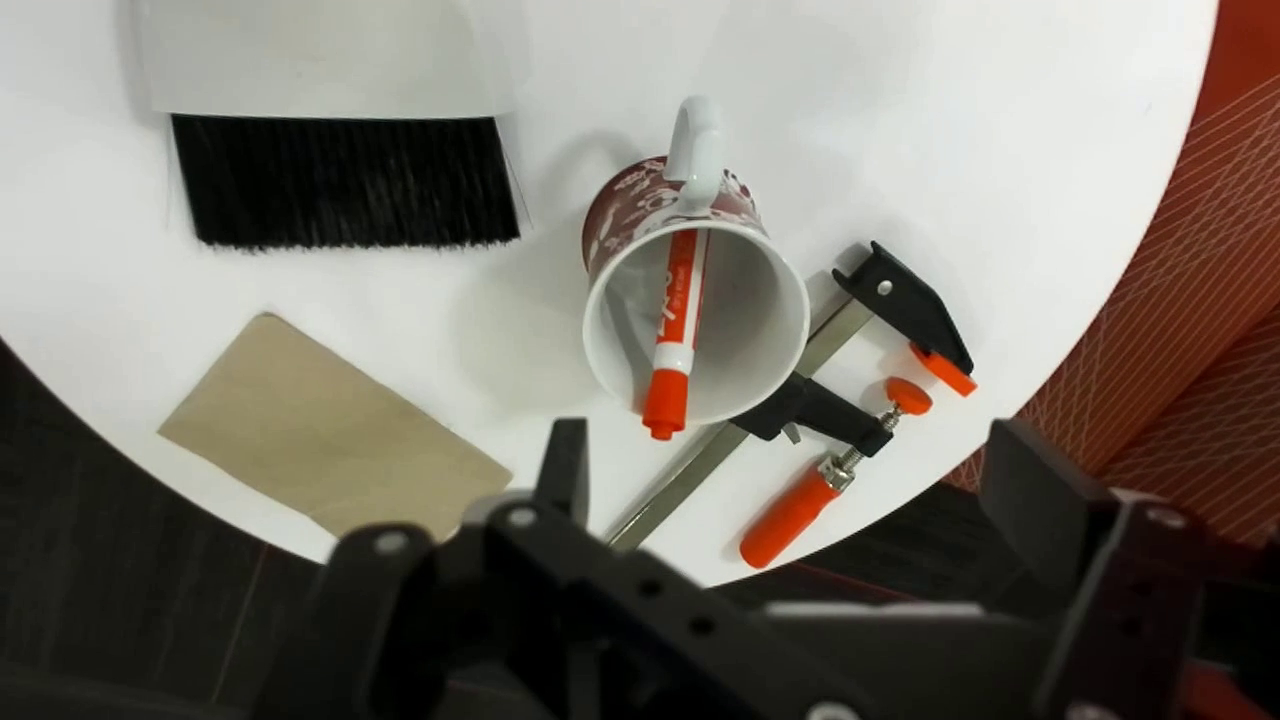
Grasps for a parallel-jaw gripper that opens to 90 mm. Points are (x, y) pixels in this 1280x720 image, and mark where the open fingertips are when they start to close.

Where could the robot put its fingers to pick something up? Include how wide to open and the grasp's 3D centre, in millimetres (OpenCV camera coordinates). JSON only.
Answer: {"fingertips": [[883, 342], [954, 281]], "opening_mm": 49, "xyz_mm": [150, -28, 406]}

